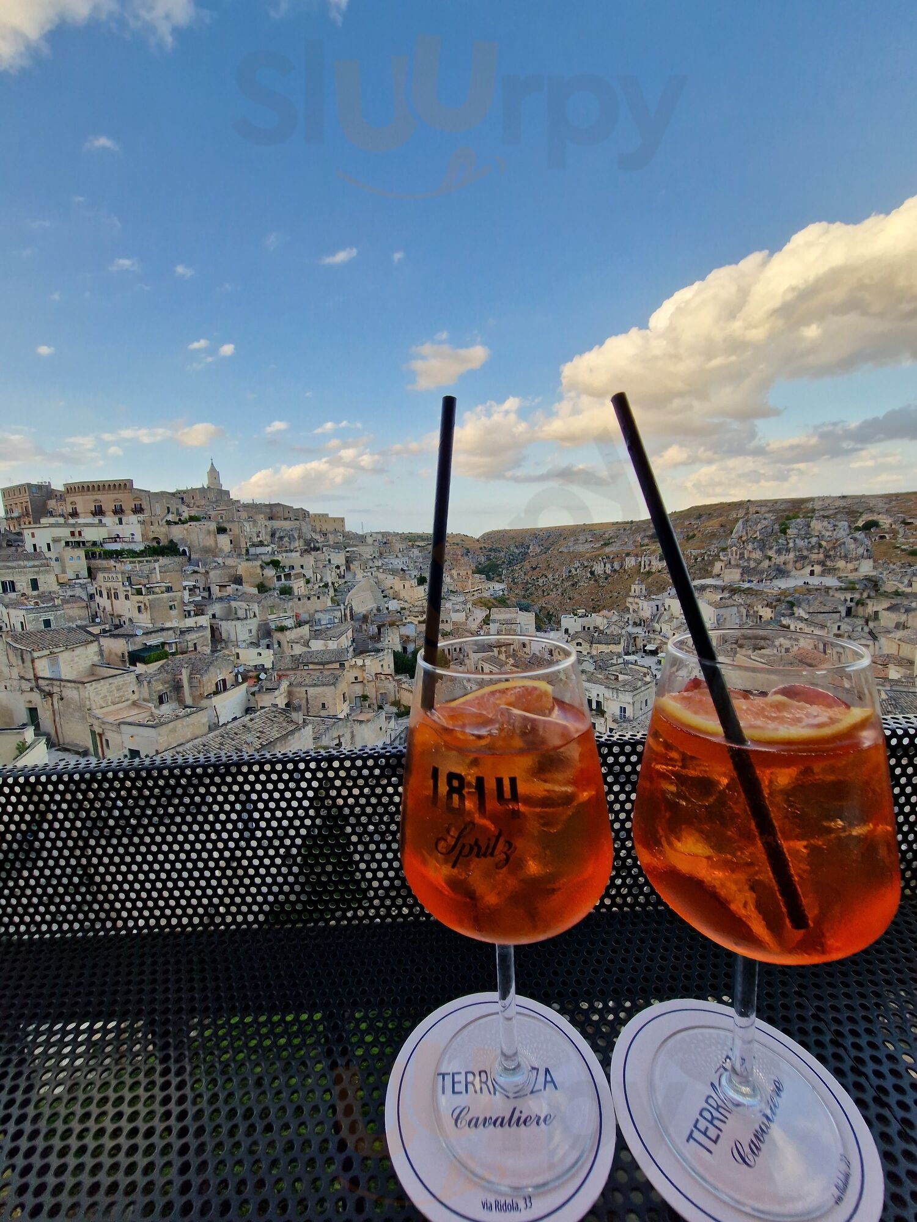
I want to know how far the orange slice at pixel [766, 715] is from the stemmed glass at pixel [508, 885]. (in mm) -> 105 millimetres
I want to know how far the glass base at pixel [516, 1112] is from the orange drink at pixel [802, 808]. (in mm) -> 157 millimetres
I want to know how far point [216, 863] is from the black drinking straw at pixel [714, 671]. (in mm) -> 271 millimetres
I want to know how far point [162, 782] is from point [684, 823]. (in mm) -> 259 millimetres
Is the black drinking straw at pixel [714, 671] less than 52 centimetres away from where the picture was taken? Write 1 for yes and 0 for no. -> 1
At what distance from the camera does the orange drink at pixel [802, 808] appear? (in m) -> 0.204 metres
